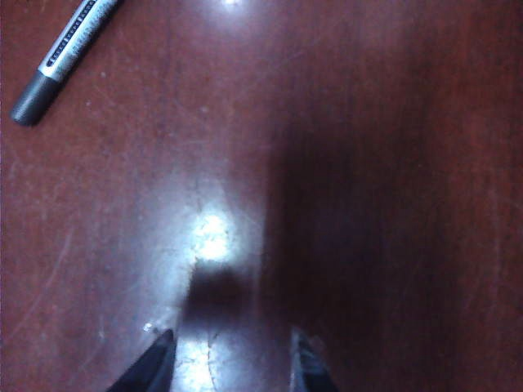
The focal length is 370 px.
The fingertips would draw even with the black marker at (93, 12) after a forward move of eleven centimetres.
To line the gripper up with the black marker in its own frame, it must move seven centimetres up.
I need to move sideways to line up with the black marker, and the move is six centimetres left.
